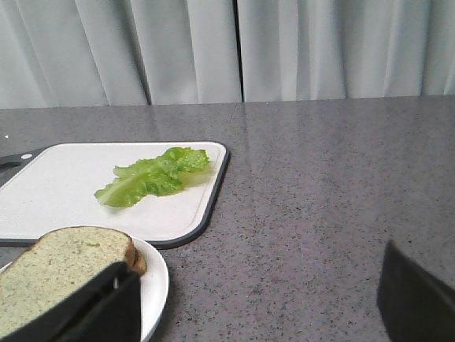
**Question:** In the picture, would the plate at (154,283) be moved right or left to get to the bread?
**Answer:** left

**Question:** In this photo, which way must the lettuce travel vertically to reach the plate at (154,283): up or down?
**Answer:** down

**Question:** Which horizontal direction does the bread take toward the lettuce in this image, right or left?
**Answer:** right

